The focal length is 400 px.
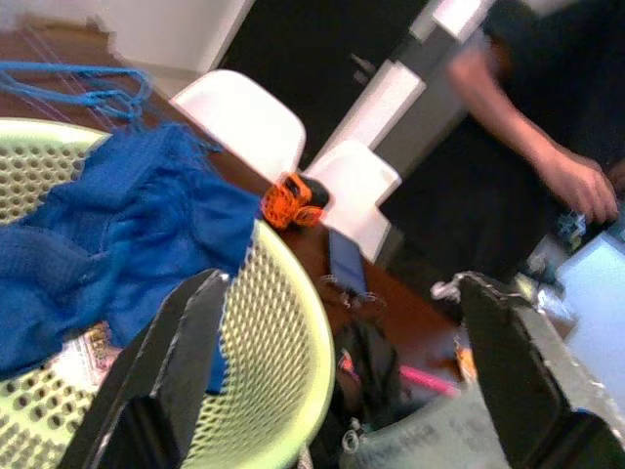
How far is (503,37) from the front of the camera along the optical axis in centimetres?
76.8

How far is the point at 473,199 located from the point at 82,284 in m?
0.777

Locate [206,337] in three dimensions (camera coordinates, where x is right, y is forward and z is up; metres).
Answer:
(-0.027, 0.095, -0.025)

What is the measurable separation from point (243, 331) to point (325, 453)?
5.33 inches

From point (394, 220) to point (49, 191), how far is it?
743mm

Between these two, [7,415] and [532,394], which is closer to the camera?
[532,394]

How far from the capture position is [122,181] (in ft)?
1.103

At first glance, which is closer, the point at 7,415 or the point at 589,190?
the point at 7,415

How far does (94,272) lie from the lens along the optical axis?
0.326 meters

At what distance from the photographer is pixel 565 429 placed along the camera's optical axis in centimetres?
6.8

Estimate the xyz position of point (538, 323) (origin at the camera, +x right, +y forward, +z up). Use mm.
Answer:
(45, 81, -19)

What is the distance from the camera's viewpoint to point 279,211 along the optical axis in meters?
0.647

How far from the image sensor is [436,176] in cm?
90.9

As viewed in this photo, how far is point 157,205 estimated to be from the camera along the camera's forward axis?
36.7cm

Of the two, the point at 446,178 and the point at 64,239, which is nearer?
the point at 64,239

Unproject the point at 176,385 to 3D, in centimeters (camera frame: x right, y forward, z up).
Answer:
(-2.7, 7.5, -2.9)

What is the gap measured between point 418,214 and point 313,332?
0.627 m

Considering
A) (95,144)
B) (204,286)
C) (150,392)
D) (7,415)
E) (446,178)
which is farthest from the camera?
(446,178)

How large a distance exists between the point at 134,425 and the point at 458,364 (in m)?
0.722

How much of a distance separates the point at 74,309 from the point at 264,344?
0.163 metres

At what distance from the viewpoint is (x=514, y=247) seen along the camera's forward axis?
0.862 metres

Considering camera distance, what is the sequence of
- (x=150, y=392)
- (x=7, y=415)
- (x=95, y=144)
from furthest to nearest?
(x=95, y=144), (x=7, y=415), (x=150, y=392)

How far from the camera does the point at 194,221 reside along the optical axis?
404 millimetres
